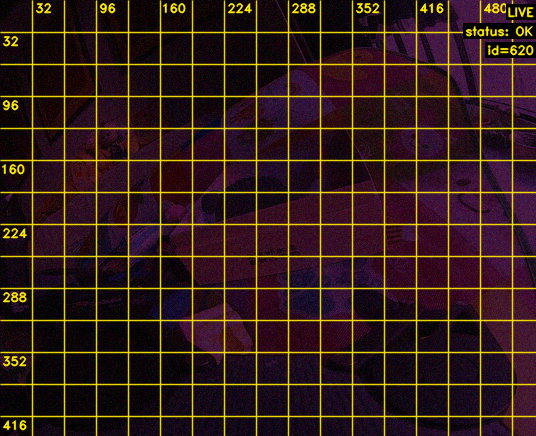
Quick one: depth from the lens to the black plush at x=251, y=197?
26.0 centimetres

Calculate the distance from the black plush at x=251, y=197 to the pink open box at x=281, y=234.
7.1 centimetres

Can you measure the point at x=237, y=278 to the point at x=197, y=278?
4.7 centimetres

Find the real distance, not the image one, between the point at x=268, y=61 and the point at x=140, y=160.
81.1 centimetres

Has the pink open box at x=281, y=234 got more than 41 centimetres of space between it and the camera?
no

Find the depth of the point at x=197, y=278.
25.8 centimetres

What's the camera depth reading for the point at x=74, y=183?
131.0 centimetres

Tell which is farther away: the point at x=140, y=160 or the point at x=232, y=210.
the point at x=140, y=160

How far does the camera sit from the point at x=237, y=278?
24.7 centimetres

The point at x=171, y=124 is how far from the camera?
121.1 centimetres

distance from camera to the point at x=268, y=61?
103.9 centimetres

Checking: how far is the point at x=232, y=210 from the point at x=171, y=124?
121.4 centimetres

